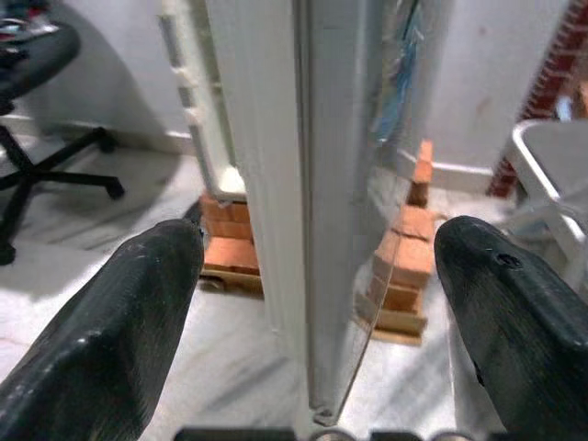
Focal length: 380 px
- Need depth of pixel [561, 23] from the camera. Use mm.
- It's roughly 801 mm from the lens.
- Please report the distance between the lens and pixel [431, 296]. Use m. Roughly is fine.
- Roughly 0.91 m.
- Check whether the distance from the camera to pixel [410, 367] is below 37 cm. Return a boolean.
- false
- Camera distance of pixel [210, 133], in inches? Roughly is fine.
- Estimated at 31 in.
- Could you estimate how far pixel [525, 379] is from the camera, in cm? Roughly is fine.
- Looks like 6 cm.
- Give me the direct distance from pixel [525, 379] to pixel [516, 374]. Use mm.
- Estimated: 2 mm.
